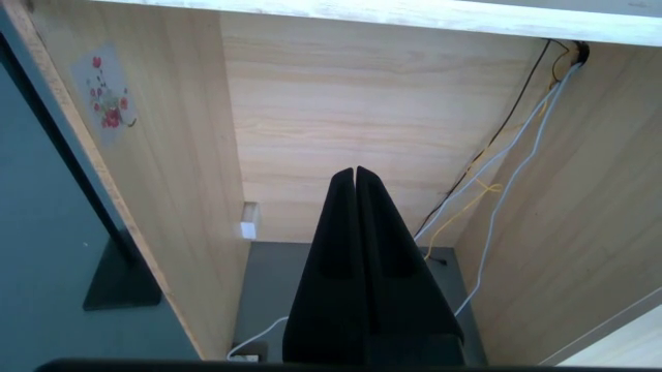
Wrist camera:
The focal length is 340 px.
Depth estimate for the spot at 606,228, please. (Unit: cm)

About 61.9 centimeters.

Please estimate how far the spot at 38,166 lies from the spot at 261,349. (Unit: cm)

About 98.1 centimeters.

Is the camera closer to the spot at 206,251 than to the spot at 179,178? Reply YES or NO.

NO.

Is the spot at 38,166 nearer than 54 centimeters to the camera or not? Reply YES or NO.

NO.

